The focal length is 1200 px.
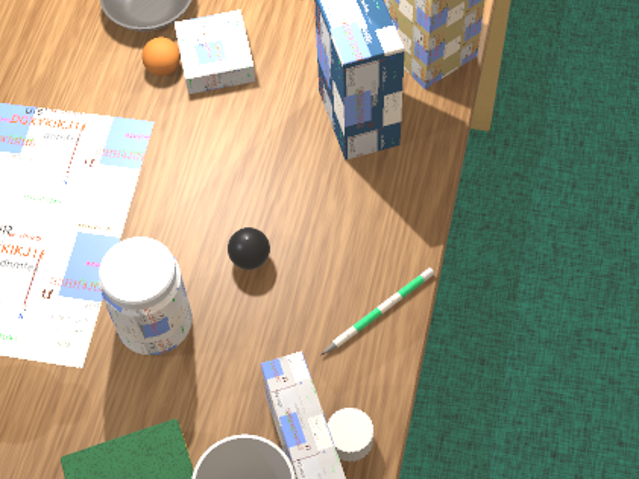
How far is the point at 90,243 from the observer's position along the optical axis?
4.034 ft

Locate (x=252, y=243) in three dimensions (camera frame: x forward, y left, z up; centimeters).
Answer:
(117.6, 6.6, -0.4)

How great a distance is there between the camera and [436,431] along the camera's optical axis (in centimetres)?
180.3

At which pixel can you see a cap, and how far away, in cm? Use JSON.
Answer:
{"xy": [351, 434], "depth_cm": 109.4}

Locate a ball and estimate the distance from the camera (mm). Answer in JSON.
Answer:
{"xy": [161, 56], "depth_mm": 1300}

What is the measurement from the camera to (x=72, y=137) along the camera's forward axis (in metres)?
1.297

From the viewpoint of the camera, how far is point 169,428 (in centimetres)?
109.3

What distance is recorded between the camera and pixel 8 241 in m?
1.233

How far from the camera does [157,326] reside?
3.639 ft

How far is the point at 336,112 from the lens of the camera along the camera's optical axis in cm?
124.2

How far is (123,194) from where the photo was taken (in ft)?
4.126

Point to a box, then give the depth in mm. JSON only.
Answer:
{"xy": [358, 67], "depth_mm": 1139}

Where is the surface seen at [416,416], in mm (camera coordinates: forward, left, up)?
(1816, -145, -266)
